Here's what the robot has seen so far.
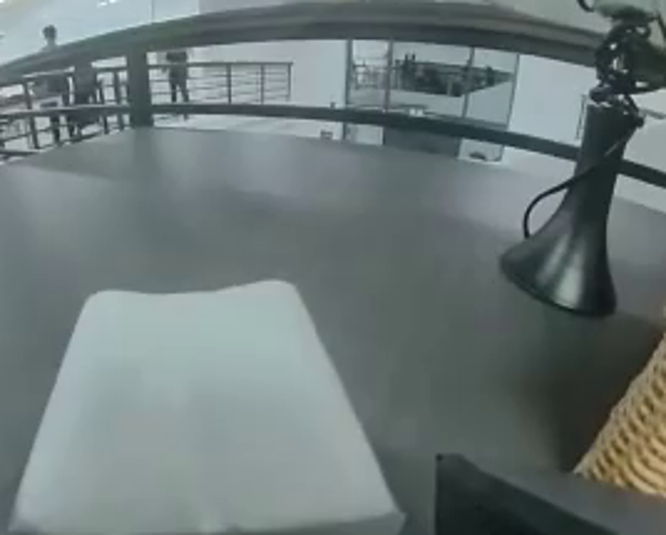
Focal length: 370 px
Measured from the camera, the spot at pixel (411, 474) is fifteen centimetres away.
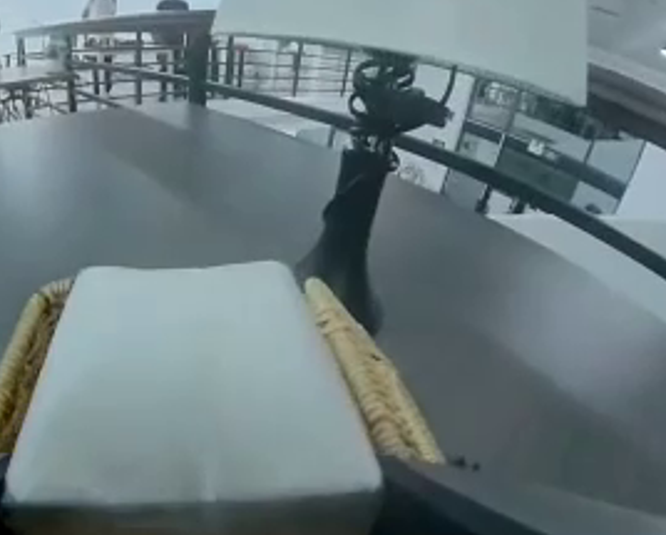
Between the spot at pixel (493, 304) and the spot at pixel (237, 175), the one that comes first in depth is the spot at pixel (493, 304).
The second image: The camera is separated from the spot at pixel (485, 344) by thirty-six centimetres.
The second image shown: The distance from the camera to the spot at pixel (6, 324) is twenty-one centimetres.
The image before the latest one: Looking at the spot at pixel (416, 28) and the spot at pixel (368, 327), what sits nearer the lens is the spot at pixel (368, 327).
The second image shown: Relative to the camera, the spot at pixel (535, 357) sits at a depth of thirty-six centimetres.
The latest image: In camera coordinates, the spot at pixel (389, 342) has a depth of thirty-two centimetres.
